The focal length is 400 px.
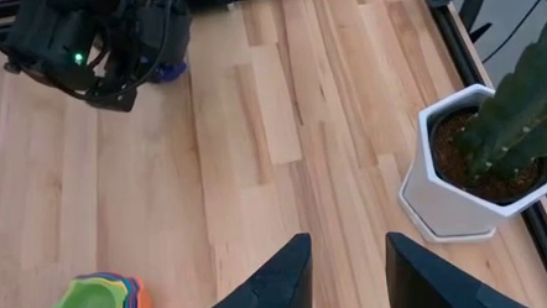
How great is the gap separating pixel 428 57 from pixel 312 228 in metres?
0.323

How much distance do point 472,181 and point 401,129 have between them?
0.190m

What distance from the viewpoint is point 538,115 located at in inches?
10.84

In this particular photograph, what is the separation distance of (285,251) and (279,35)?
0.593 m

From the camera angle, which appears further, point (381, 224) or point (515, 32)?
point (515, 32)

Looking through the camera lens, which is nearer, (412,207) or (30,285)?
(412,207)

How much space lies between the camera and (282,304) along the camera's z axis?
0.064 metres

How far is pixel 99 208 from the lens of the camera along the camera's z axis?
0.537 m

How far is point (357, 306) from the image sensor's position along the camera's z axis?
0.446 m

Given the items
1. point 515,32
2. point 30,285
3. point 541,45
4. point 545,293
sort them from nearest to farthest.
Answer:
1. point 541,45
2. point 545,293
3. point 30,285
4. point 515,32

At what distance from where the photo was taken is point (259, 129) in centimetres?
56.9

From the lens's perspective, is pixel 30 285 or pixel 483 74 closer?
pixel 30 285

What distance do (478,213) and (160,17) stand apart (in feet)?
1.313

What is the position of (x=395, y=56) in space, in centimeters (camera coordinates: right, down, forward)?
(18.7, -14.9, 60.7)

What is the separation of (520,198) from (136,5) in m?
0.453

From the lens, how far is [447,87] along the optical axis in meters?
0.572

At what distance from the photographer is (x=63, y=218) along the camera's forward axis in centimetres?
53.6

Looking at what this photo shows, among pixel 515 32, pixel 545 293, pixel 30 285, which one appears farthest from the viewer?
pixel 515 32

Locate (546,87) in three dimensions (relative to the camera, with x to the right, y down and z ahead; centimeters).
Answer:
(19.0, -4.7, 26.3)

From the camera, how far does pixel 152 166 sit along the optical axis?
0.559 metres

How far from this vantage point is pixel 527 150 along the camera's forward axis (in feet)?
1.023

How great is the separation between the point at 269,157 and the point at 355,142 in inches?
4.72

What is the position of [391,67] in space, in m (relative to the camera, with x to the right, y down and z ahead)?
(0.179, -0.130, 0.598)
